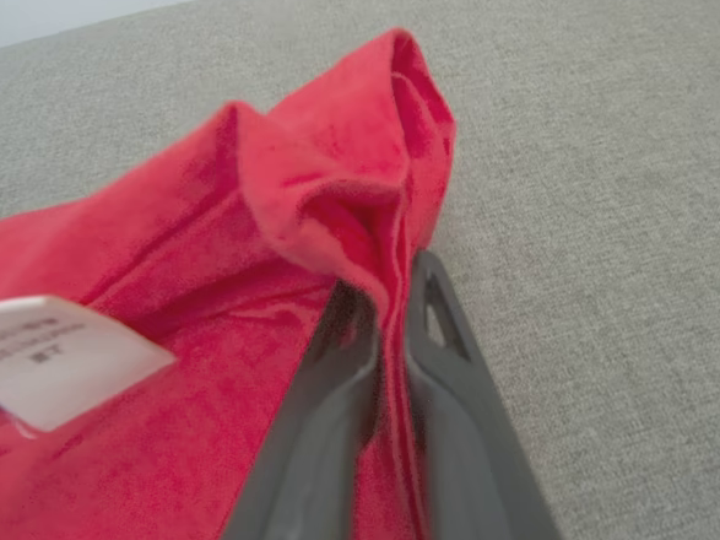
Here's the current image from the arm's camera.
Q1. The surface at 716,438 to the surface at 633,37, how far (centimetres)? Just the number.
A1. 17.8

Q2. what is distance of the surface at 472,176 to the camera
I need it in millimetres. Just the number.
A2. 202

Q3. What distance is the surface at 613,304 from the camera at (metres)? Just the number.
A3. 0.164

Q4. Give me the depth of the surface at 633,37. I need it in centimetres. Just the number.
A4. 24.3

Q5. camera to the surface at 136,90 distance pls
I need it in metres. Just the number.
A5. 0.276

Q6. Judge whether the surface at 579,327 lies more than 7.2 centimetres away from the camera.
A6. Yes.

